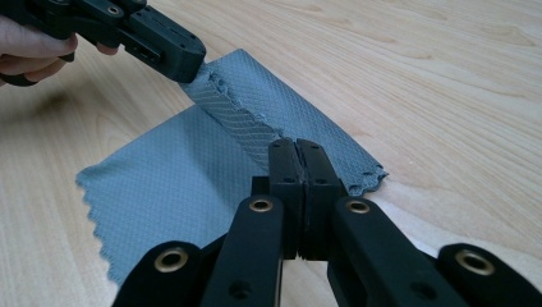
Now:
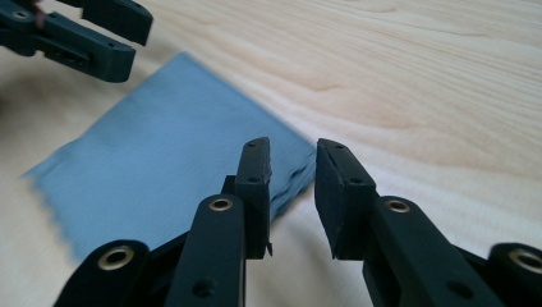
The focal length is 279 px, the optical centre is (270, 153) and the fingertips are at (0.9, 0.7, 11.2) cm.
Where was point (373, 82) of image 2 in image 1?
[401, 134]
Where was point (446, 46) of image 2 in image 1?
[481, 104]
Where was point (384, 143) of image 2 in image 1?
[404, 202]
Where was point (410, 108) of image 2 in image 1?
[436, 167]
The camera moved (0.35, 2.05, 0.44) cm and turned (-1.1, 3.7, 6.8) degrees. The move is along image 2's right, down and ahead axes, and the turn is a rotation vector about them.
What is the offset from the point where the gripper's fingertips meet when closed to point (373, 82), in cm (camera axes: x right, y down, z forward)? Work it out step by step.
Match in image 1: (401, 134)
Lens distortion: small
With the camera's turn undone = (401, 134) rotated by (1.1, -3.7, -6.8) degrees = (377, 115)
Disparity in y = 115 - 82 = 33 px
Pixels from centre = 115 - 153 = -38 px
Depth = (focal length * move down - pixels from centre * move ahead) / disparity = (279 * 2.05 - (-38) * 0.44) / 33 = (571.95 - (-16.72)) / 33 = 588.67 / 33 = 17.8 cm
Right of the camera = (x - centre x) * depth / focal length = (373 - 270) * 17.8 / 279 = 6.6 cm
Down from the camera = (y - centre y) * depth / focal length = (82 - 153) * 17.8 / 279 = -4.5 cm
Offset = (right, down, depth) - fingertips = (6.6, -4.5, 17.8) - (0.9, 0.7, 11.2) = (5.7, -5.2, 6.6) cm
Would closing now pinch that exact spot? no
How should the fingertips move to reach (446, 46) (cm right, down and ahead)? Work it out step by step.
Match in image 1: (481, 104)
Lens distortion: small
With the camera's turn undone = (481, 104) rotated by (1.1, -3.7, -6.8) degrees = (448, 78)
Disparity in y = 78 - 46 = 32 px
Pixels from centre = 78 - 153 = -75 px
Depth = (focal length * move down - pixels from centre * move ahead) / disparity = (279 * 2.05 - (-75) * 0.44) / 32 = (571.95 - (-33)) / 32 = 604.95 / 32 = 18.9 cm
Right of the camera: about 12.1 cm
Down from the camera: about -7.3 cm
Offset = (right, down, depth) - fingertips = (12.1, -7.3, 18.9) - (0.9, 0.7, 11.2) = (11.2, -8.0, 7.7) cm
Would closing now pinch that exact spot? no
